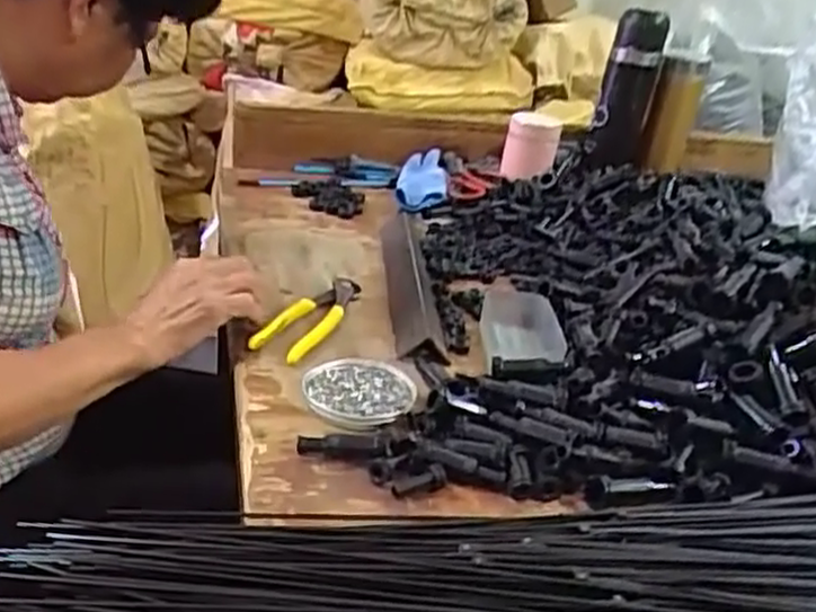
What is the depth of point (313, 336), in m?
0.792
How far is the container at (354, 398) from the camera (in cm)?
69.5
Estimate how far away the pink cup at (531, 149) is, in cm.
109.2
